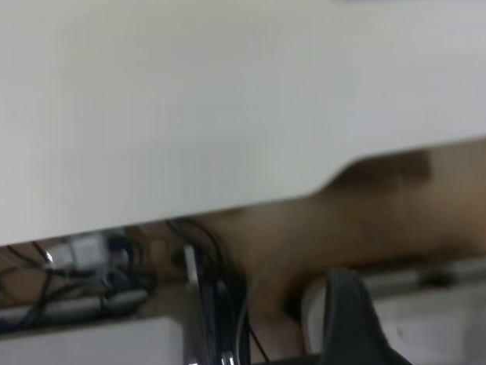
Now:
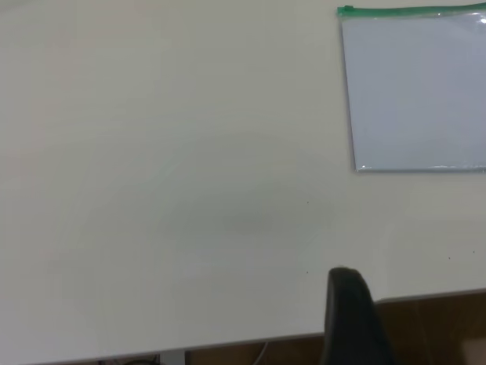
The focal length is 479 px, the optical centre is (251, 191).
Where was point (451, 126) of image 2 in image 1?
out of view
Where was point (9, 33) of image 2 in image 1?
out of view
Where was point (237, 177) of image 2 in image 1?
[195, 17]
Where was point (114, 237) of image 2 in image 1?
[54, 101]
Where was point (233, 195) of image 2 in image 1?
[191, 42]
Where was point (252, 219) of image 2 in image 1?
[217, 72]
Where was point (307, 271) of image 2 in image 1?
[282, 133]
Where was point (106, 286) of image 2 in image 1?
[55, 159]
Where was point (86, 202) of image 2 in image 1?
[10, 57]
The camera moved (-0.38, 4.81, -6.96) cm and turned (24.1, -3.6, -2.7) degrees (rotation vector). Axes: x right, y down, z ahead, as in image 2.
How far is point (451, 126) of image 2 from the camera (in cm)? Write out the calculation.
Match in image 1: out of view, so can't triangulate
Depth by eye: about 54.4 cm
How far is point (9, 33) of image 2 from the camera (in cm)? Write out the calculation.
Match in image 1: out of view, so can't triangulate
Depth by eye: about 62.5 cm
